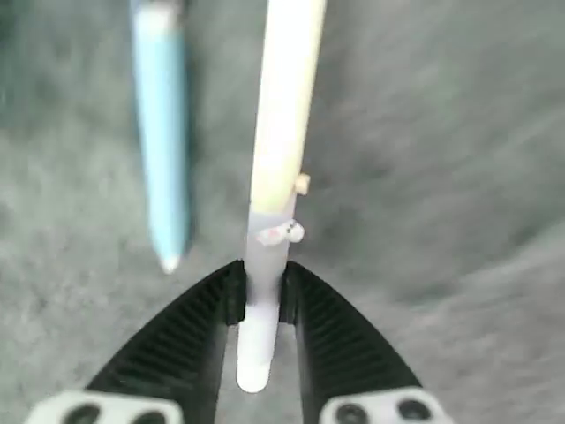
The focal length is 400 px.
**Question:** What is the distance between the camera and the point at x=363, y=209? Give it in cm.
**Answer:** 13.1 cm

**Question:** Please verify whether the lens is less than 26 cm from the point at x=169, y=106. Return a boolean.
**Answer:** true

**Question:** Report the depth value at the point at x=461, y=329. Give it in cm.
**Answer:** 14.9 cm

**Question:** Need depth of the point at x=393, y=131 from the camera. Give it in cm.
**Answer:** 12.0 cm

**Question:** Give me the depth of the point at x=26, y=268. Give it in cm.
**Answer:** 14.2 cm

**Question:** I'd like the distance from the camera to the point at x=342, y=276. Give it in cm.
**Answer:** 14.1 cm

